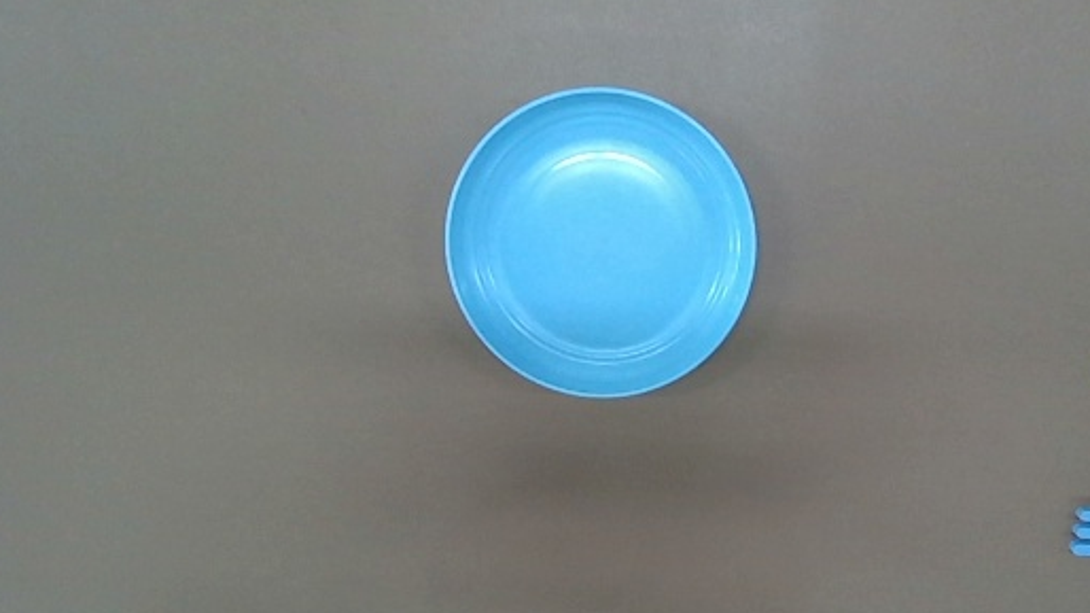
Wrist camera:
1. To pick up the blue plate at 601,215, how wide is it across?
19.7 cm.
